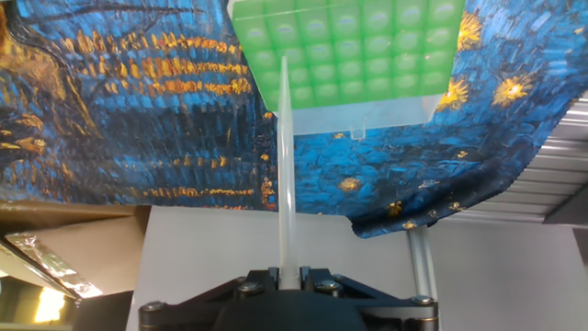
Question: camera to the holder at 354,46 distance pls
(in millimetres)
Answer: Looks like 238 millimetres.

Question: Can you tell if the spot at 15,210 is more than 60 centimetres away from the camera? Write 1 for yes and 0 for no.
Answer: 1

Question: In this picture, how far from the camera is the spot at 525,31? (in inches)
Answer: Somewhere near 15.8 inches.

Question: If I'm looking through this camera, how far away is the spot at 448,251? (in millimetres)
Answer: I'd say 778 millimetres.

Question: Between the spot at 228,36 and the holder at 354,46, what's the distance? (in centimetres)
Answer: My estimate is 20.3 centimetres.

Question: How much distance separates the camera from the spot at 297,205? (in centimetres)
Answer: The depth is 76.3 centimetres.

